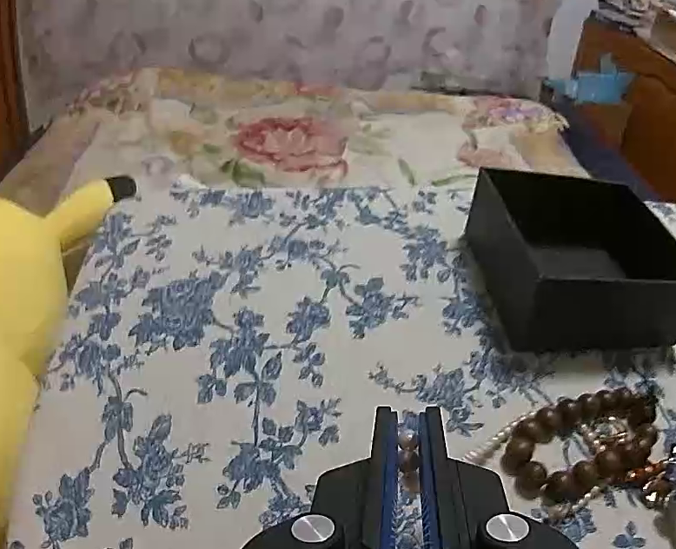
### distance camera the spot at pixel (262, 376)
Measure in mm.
274 millimetres.

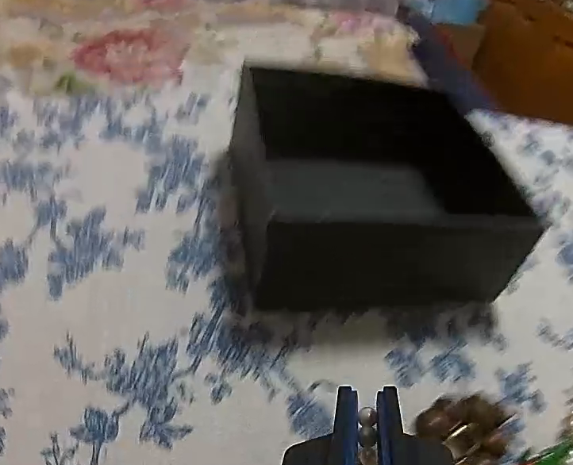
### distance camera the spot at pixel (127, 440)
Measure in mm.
157 millimetres.

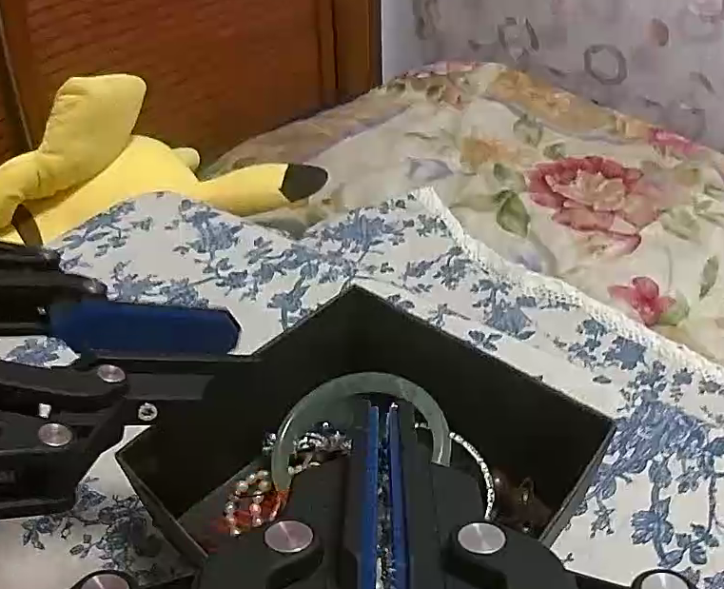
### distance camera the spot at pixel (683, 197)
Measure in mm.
948 millimetres.

